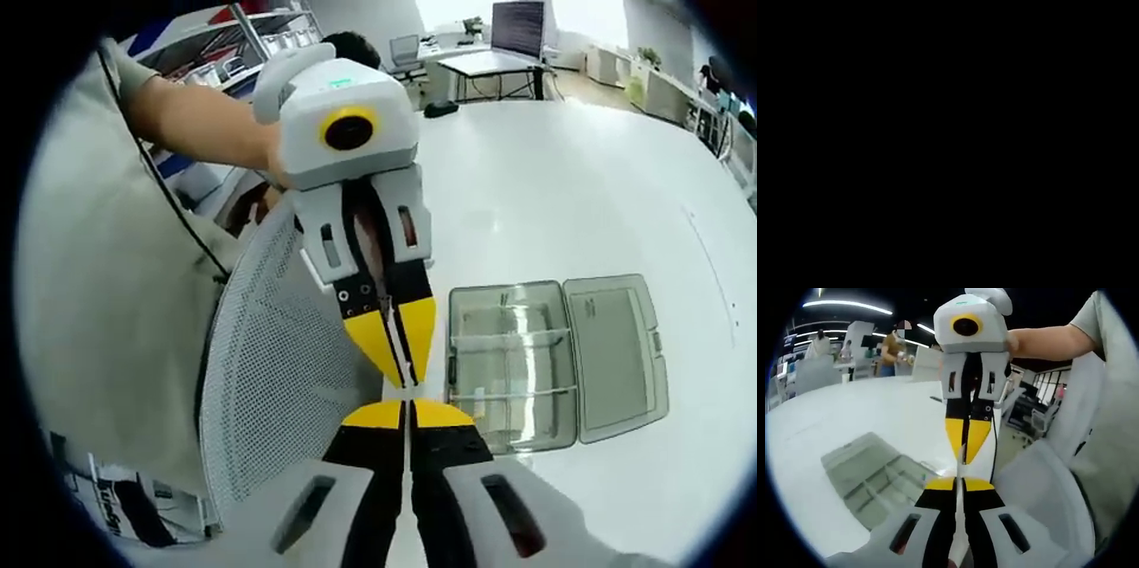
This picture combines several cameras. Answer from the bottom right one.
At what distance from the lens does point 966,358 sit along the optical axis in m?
0.133

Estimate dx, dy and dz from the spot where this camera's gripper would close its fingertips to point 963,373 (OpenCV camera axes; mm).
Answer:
(10, -107, 9)

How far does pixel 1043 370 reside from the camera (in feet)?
13.988

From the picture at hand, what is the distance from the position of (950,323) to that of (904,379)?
1255 mm

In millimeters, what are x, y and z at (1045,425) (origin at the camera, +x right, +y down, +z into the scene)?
(1766, 52, 2030)

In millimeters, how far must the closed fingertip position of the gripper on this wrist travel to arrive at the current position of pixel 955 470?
186

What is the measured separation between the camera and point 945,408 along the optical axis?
26.20 inches

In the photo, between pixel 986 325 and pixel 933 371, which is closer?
pixel 986 325

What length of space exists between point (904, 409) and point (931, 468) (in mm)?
353

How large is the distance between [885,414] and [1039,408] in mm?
3090

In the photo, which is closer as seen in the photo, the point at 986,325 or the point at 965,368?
the point at 986,325

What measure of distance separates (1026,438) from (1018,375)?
3.334 metres

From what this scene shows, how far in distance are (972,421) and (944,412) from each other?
1.657 ft

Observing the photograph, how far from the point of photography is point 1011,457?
1.856 meters

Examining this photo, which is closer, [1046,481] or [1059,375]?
[1046,481]

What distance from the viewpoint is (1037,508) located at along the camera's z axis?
151 mm

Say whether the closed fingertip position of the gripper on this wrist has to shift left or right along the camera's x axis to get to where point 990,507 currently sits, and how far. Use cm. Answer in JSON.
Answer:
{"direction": "right", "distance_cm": 2.2}

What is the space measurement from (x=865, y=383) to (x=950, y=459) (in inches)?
36.07

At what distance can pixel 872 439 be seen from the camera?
25.2 centimetres

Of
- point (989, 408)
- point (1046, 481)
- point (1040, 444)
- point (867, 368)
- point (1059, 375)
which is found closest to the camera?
point (989, 408)

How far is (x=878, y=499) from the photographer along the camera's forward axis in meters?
0.160

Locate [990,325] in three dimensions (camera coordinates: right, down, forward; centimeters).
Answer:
(3.0, -8.8, 8.2)

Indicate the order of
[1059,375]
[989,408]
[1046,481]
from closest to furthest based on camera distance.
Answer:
[989,408] → [1046,481] → [1059,375]

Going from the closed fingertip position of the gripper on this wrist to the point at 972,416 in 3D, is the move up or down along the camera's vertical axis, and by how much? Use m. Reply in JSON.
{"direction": "up", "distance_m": 0.057}

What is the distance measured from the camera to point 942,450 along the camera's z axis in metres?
0.351

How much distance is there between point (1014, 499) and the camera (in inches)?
7.75

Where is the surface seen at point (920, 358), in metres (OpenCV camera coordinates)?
(-0.353, -0.618, 1.036)
